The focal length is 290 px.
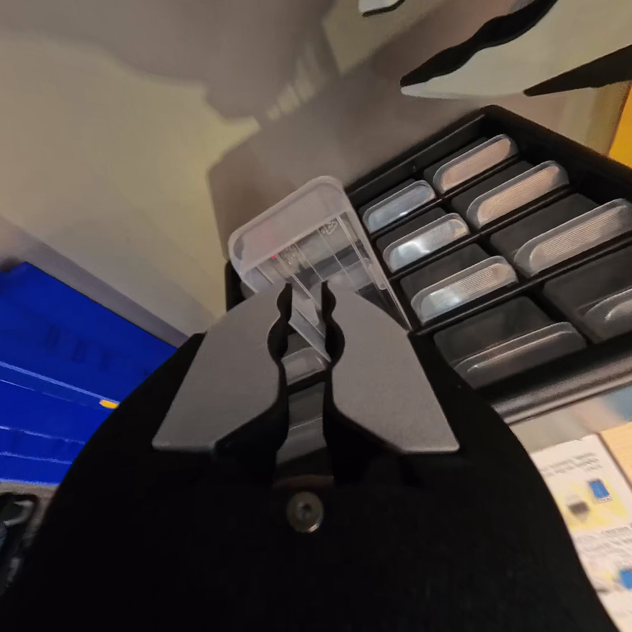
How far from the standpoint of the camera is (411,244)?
0.200m

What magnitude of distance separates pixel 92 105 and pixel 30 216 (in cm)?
10.5

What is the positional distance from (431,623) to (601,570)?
1.523ft

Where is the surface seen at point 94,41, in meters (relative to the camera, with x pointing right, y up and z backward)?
(-0.126, 0.156, -0.159)

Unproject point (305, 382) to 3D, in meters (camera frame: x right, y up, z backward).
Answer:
(-0.007, -0.043, -0.191)

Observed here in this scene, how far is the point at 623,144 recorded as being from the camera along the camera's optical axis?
27.7 cm

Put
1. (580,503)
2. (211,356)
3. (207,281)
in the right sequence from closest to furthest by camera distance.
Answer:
(211,356)
(207,281)
(580,503)

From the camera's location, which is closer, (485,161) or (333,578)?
(333,578)

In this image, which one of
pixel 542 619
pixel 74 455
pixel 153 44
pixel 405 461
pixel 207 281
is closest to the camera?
pixel 542 619

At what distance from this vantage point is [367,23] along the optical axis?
0.598 ft

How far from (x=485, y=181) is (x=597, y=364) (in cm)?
14.5

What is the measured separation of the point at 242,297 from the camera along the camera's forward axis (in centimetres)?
25.7

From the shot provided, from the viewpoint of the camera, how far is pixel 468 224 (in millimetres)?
198

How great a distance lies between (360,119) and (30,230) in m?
0.276

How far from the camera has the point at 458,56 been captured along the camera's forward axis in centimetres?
12.6

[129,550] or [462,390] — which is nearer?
[129,550]

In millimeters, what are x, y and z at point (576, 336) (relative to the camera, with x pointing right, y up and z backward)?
(115, -9, -134)

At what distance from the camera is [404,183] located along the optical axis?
247 mm

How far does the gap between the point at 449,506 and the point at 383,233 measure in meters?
0.205

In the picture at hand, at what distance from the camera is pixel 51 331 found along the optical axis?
0.234 metres

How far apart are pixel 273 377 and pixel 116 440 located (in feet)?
0.121

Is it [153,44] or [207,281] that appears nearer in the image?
[153,44]

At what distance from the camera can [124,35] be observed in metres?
0.161
